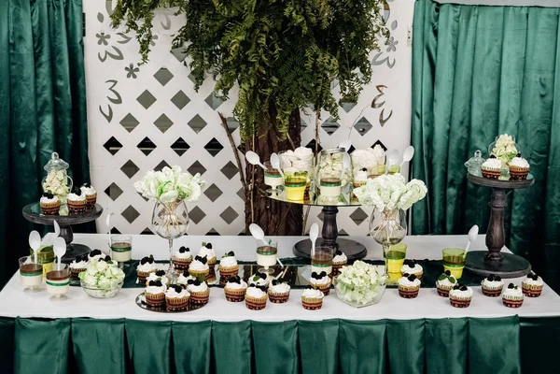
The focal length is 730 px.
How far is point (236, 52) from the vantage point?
3043 mm

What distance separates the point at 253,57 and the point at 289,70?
19 centimetres

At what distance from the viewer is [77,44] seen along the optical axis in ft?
12.2

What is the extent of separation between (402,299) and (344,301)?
221mm

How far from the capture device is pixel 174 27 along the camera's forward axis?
3762mm

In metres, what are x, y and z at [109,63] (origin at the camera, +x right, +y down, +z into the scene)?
(-0.89, -0.65, 3.81)

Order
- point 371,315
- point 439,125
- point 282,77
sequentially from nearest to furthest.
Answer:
point 371,315
point 282,77
point 439,125

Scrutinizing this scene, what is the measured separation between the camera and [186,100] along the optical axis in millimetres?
3855

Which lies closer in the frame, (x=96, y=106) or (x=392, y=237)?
(x=392, y=237)

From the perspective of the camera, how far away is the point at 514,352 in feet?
8.09

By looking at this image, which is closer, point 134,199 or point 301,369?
point 301,369

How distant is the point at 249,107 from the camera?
10.6 feet

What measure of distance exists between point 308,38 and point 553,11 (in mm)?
1379

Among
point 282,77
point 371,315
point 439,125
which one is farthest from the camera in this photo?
point 439,125

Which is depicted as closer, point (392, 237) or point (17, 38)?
point (392, 237)

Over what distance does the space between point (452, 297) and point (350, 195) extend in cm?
61

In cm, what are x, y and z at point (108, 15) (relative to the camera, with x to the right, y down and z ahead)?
(-88, -88, 375)

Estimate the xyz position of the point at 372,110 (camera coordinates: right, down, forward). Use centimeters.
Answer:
(50, -41, 392)

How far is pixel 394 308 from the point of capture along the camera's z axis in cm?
252

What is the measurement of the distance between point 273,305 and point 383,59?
1796mm

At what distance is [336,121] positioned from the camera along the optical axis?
3.86 meters

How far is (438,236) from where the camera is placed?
3.36m

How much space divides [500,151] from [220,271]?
1.21 m
